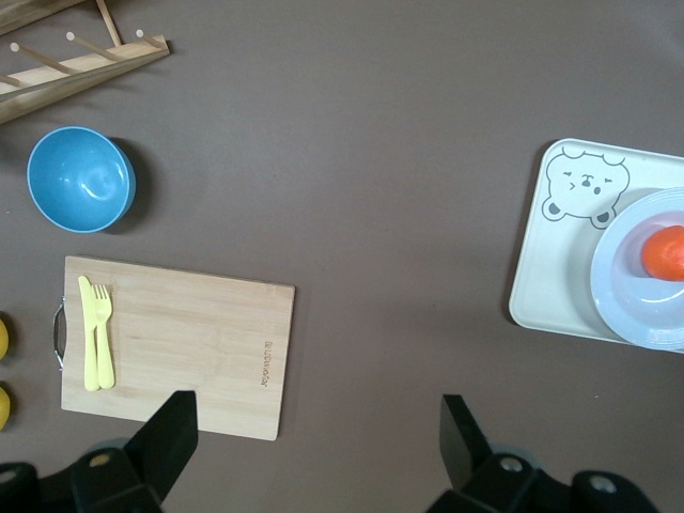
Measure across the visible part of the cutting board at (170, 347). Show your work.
True size ≈ 32.3 cm
Edge pixels: (67, 334), (285, 363)
Size in the image = √((285 - 67)² + (363 - 334)²) = 220 px
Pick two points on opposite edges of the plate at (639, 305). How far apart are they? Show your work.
True size ≈ 20.6 cm
Edge pixels: (636, 201), (636, 344)
Size in the image = 344 - 201 = 143 px
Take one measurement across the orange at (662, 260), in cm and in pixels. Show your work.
True size ≈ 6.7 cm
Edge pixels: (662, 229), (662, 279)
Size in the image = 279 - 229 = 50 px
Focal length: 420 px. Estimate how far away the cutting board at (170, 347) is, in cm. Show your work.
Distance = focal length × true size / size in the image = 420 × 32.3 / 220 = 61.7 cm
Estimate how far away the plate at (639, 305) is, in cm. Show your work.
Distance = focal length × true size / size in the image = 420 × 20.6 / 143 = 60.5 cm
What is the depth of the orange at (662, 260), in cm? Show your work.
Distance = focal length × true size / size in the image = 420 × 6.7 / 50 = 56.3 cm
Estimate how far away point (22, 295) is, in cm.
60.8
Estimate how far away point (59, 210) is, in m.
0.55
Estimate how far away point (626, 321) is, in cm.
59.1
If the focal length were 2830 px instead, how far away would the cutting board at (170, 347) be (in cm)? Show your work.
Distance = focal length × true size / size in the image = 2830 × 32.3 / 220 = 415.5 cm
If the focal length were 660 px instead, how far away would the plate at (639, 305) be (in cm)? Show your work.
Distance = focal length × true size / size in the image = 660 × 20.6 / 143 = 95.1 cm
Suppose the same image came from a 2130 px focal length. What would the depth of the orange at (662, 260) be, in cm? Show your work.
Distance = focal length × true size / size in the image = 2130 × 6.7 / 50 = 285.4 cm
